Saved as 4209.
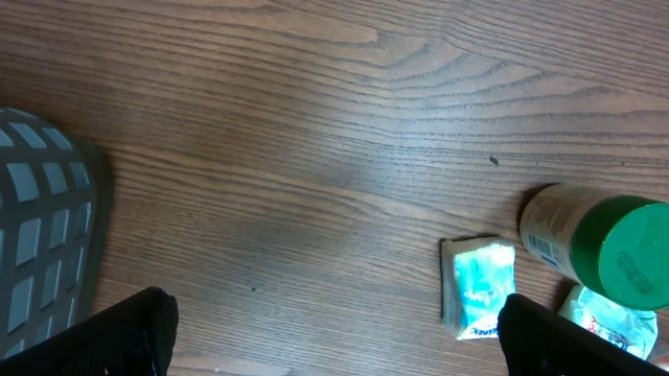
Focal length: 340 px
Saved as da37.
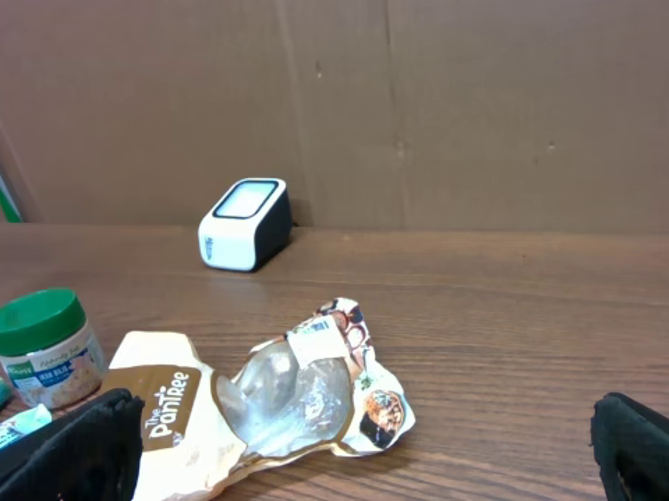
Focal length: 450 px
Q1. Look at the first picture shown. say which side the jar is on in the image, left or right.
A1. Right

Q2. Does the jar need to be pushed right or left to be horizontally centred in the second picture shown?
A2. Right

